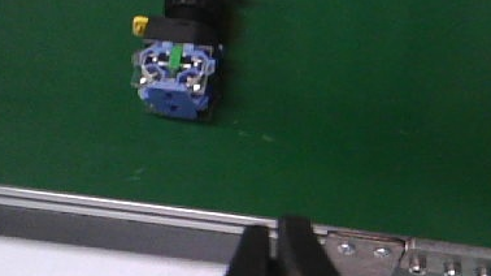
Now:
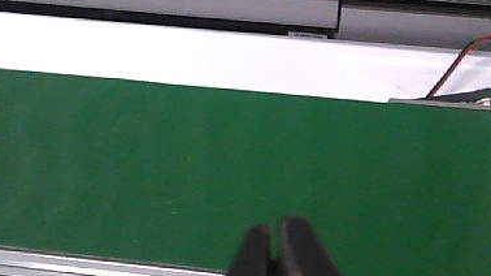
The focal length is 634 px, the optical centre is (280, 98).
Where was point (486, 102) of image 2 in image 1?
out of view
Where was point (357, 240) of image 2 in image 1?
[370, 168]
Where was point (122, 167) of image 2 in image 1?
[88, 67]
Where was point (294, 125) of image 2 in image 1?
[296, 4]
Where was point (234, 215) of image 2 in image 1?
[226, 135]
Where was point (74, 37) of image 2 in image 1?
out of view
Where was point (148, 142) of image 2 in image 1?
[118, 30]
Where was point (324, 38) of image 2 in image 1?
out of view
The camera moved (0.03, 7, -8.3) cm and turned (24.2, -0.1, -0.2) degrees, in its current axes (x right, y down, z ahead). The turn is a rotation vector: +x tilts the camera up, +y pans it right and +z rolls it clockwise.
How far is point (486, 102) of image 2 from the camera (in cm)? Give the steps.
In image 1: out of view, so can't triangulate
Estimated depth ≈ 40.5 cm
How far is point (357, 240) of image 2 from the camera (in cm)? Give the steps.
In image 1: (370, 168)
Lens distortion: small
Without the rotation = (370, 168) rotated by (-24.2, 0.1, 0.2) degrees = (384, 472)
Shift in y = 472 - 240 = 232 px
Pixels from centre = 472 - 98 = 374 px
Depth = (focal length × move down - pixels from centre × move ahead) / shift = (634 × 7 - 374 × (-8.3)) / 232 = (4438 - (-3104.2)) / 232 = 7542.2 / 232 = 32.5 cm
